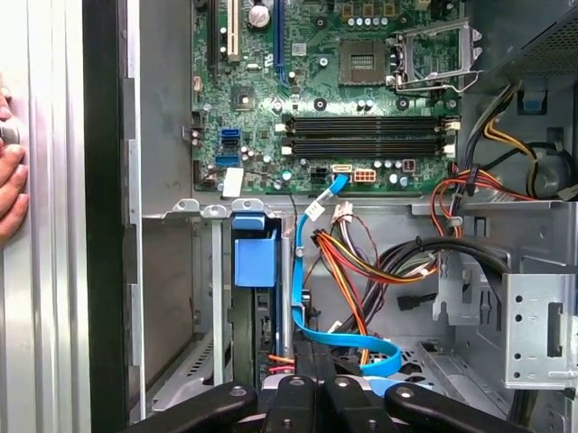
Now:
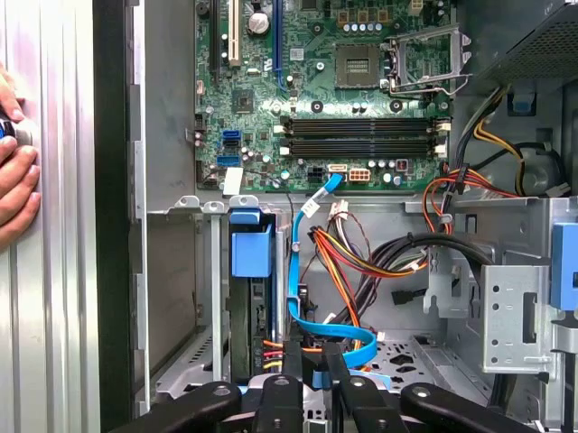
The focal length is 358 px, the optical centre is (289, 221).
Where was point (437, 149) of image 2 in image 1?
[446, 149]
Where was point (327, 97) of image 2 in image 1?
[330, 95]
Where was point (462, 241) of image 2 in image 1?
[474, 245]
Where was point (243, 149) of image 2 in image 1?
[243, 148]
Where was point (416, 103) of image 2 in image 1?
[424, 101]
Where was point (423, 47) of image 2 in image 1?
[430, 42]
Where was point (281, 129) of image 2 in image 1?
[282, 128]
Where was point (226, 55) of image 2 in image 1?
[224, 50]
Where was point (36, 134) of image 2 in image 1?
[24, 133]
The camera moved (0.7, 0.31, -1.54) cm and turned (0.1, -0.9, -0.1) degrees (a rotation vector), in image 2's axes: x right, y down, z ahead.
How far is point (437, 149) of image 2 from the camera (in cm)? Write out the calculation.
Match in image 1: (446, 149)
Lens distortion: small
Without the rotation = (446, 149) rotated by (-0.1, 0.9, 0.1) degrees = (453, 149)
Disparity in x = 453 - 437 = 16 px
Pixels from centre = 453 - 289 = 164 px
Depth = (focal length * move right - pixels from centre * move ahead) / disparity = (358 * 0.7 - 164 * (-1.54)) / 16 = (250.6 - (-252.56)) / 16 = 503.16 / 16 = 31.4 cm
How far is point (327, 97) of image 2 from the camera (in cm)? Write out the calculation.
Match in image 1: (330, 95)
Lens distortion: small
Without the rotation = (330, 95) rotated by (-0.1, 0.9, 0.1) degrees = (336, 96)
Disparity in x = 336 - 327 = 9 px, too small to triangulate
Depth ~ 34.6 cm
